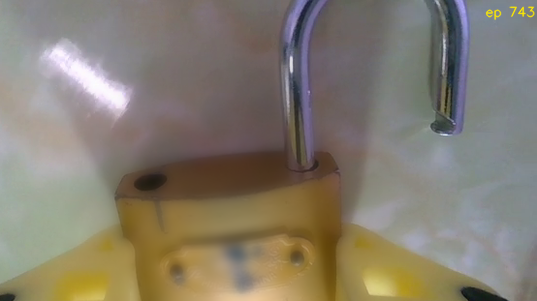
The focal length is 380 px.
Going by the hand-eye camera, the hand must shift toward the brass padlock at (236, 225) up.
